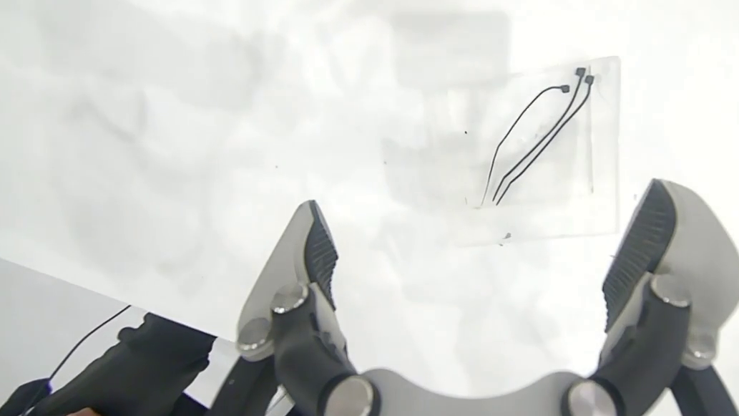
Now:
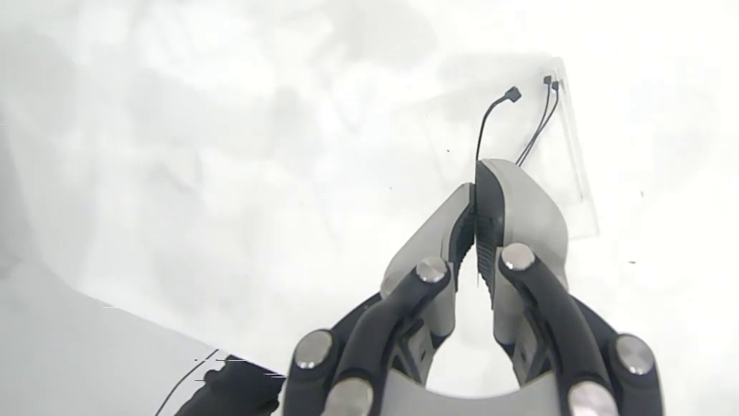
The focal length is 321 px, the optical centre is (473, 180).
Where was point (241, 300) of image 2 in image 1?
[187, 265]
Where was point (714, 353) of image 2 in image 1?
hidden
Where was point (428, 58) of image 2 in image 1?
[448, 29]
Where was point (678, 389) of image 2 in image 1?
hidden
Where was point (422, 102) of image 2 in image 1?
[434, 76]
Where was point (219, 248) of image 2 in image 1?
[163, 206]
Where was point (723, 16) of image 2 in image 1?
out of view
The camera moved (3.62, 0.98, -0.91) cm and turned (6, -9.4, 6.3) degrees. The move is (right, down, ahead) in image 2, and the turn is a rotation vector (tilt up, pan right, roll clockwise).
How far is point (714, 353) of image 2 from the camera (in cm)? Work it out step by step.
Match in image 1: hidden, so can't triangulate
Estimated depth: about 21.4 cm
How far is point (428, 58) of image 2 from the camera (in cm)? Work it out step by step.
Match in image 1: (448, 29)
Lens distortion: small
Corrected for the turn = (448, 29) rotated by (-6, 9.4, -6.3) degrees = (487, 69)
Shift in x = 487 - 428 = 59 px
Pixels from centre = 487 - 473 = 14 px
Depth = (focal length * move right - pixels from centre * move ahead) / shift = (321 * 3.62 - 14 * (-0.91)) / 59 = (1162.02 - (-12.74)) / 59 = 1174.76 / 59 = 19.9 cm
